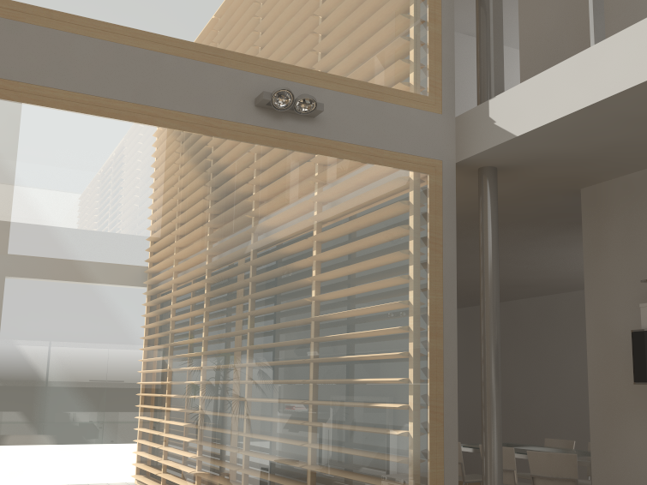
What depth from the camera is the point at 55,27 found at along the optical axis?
378 cm

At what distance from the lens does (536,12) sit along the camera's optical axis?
5.89 metres

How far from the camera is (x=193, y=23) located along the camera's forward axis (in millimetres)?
4109

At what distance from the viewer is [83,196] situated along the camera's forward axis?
12.2 feet

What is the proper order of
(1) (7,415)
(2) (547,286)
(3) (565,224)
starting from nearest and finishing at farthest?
(1) (7,415) < (3) (565,224) < (2) (547,286)

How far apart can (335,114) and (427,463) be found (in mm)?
2070

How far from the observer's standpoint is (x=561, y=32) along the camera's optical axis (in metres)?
5.60

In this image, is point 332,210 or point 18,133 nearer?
point 18,133

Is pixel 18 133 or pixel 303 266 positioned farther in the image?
pixel 303 266

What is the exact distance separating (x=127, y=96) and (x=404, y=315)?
1.94m

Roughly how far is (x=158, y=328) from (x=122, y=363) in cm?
24

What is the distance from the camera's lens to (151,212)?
3838mm

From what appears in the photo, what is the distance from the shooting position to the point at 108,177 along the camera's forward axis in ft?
12.4

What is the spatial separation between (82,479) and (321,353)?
1.35 m

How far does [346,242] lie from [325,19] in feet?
4.35

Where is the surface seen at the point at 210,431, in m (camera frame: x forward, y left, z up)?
(3.78, 0.56, -0.94)

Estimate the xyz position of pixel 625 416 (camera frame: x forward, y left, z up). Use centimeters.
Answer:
(469, -189, -109)

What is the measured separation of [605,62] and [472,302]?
27.5ft

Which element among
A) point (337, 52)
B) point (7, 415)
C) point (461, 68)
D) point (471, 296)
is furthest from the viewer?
point (471, 296)

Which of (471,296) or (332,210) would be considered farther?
(471,296)

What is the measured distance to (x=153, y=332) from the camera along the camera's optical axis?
12.3 ft

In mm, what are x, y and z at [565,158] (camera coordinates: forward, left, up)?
(4598, -1473, 509)

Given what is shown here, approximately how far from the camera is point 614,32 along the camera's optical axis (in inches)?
202
